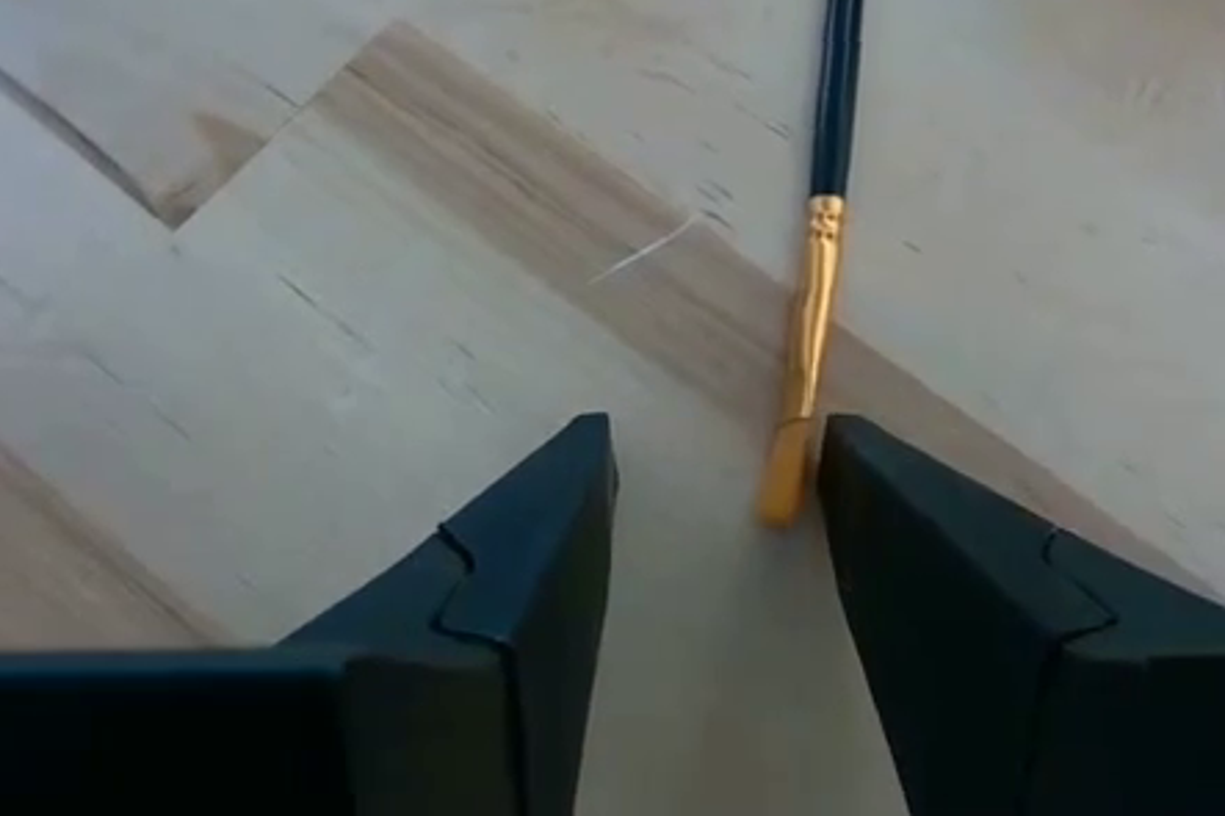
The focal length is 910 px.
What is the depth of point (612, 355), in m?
0.116
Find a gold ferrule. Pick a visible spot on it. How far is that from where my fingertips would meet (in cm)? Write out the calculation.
Where the fingertips would meet: at (739, 464), depth ≈ 10.9 cm
Gold ferrule: at (811, 308), depth ≈ 11.8 cm
Ahead = object depth - fingertip depth = 11.8 - 10.9 = 0.9 cm
Right of the fingertips ≈ 1.0 cm
Down from the fingertips ≈ -1.9 cm
Distance = √(ahead² + right² + down²) = √(0.9² + 1.0² + (-1.9)²) = 2.3 cm
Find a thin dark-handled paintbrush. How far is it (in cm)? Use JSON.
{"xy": [836, 100], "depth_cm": 12.7}
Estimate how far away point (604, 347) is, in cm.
11.6
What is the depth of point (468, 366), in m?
0.115
